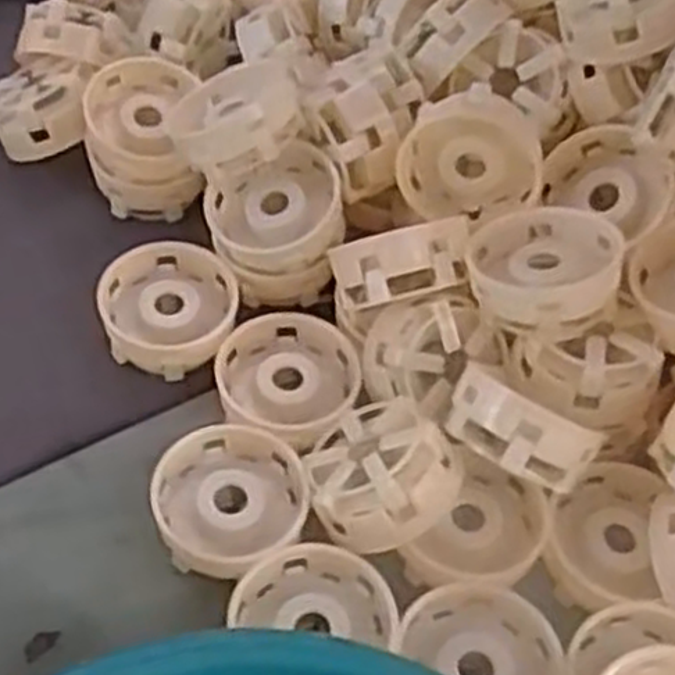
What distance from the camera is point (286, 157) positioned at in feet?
1.731

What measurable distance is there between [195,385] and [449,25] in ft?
0.718

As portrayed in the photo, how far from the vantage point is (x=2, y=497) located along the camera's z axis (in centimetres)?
47.2

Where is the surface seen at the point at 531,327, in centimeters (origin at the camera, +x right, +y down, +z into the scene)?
(8.4, -0.4, 46.2)

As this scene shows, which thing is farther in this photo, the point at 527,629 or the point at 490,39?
the point at 490,39

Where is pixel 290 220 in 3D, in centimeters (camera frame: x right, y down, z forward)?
(-2.3, -5.7, 51.8)

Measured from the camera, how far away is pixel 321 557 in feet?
1.452

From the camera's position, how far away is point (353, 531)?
1.457 ft

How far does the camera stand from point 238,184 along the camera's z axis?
1.758 feet

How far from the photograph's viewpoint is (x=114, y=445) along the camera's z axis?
49.4 cm

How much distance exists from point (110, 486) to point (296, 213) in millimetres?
160

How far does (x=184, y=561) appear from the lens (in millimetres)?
453

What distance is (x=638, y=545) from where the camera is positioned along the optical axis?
464 millimetres

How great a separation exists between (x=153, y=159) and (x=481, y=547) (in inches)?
10.16

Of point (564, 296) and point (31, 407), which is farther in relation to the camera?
point (31, 407)

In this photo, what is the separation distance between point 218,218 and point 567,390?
19.9cm

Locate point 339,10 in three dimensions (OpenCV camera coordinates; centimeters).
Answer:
(0.1, -18.1, 59.1)

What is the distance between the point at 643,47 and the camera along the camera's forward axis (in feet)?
1.623

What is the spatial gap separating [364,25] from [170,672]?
37.2 cm

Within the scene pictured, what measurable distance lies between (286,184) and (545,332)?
0.152 metres
